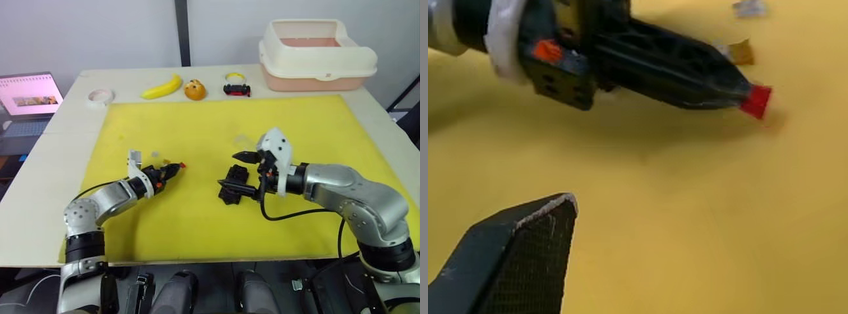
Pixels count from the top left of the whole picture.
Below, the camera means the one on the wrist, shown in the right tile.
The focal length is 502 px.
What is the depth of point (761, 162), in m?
0.23
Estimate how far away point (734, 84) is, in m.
0.23
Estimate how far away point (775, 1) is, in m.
0.31
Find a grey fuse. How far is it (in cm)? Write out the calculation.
Position in the image: (749, 8)
Edge pixels: (734, 12), (764, 4)
Apparent span = sqrt((764 - 734)^2 + (12 - 4)^2) = 31 px
Physical span: about 2.0 cm
Depth = focal length * physical span / apparent span = 502 * 2.0 / 31 = 32.4 cm
